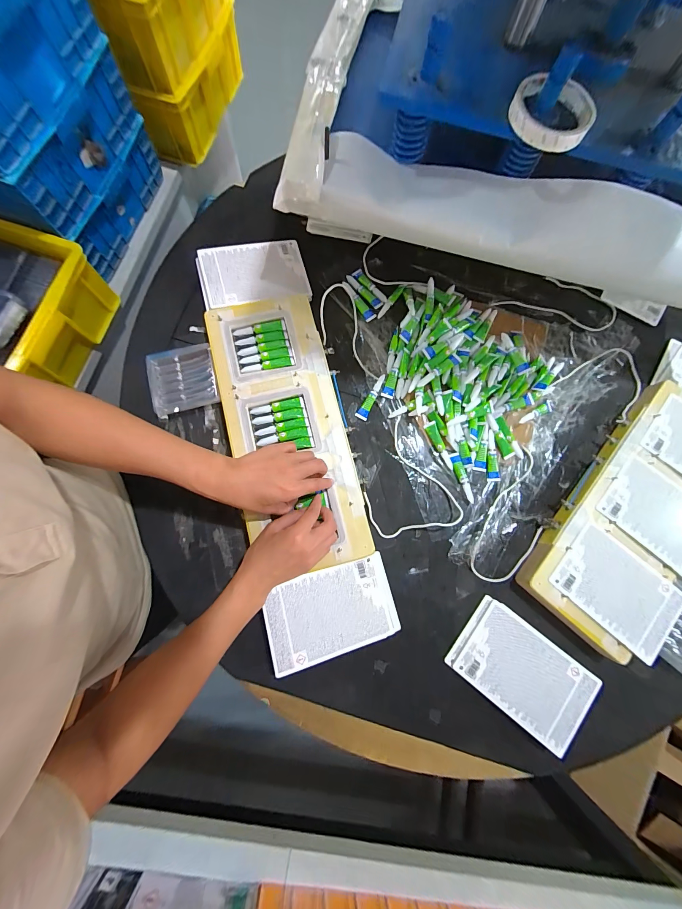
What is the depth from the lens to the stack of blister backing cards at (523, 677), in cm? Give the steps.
Edge pixels: (464, 628), (583, 722)
Actual size across the line of sight ~ 21.4 cm
Size in pixels = sqrt((583 - 464)**2 + (722 - 628)**2) = 152 px
Focal length ~ 310 px
Distance = focal length * actual size / size in pixels = 310 * 21.4 / 152 = 43.6 cm
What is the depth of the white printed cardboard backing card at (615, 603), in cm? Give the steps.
Edge pixels: (567, 550), (670, 632)
Actual size across the line of sight ~ 18.8 cm
Size in pixels = sqrt((670 - 567)**2 + (632 - 550)**2) = 132 px
Distance = focal length * actual size / size in pixels = 310 * 18.8 / 132 = 44.2 cm
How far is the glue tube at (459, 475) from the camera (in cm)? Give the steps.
Edge pixels: (451, 453), (473, 502)
Actual size across the line of sight ~ 8.7 cm
Size in pixels = sqrt((473 - 451)**2 + (502 - 453)**2) = 54 px
Distance = focal length * actual size / size in pixels = 310 * 8.7 / 54 = 49.9 cm
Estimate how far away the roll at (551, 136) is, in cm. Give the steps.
Edge pixels: (507, 113), (596, 113)
Actual size across the line of sight ~ 10.1 cm
Size in pixels = 596 - 507 = 89 px
Distance = focal length * actual size / size in pixels = 310 * 10.1 / 89 = 35.2 cm
